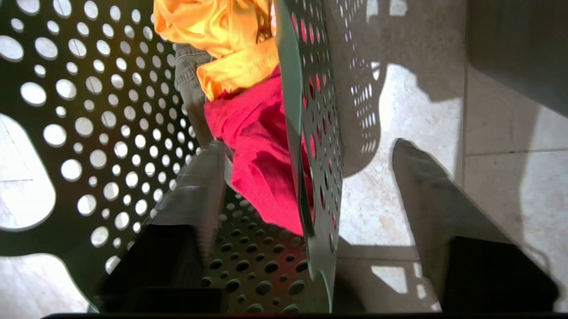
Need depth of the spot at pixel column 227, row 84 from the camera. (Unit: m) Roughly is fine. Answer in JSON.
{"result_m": 0.33}
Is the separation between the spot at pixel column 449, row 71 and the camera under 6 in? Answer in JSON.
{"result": false}
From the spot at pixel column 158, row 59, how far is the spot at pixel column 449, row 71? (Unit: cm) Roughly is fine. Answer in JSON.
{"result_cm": 37}
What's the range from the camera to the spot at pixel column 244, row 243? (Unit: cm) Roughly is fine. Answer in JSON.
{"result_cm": 40}
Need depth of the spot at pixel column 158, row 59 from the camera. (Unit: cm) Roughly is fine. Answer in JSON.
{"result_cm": 36}
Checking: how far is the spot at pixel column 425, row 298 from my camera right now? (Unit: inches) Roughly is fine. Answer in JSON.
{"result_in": 19}
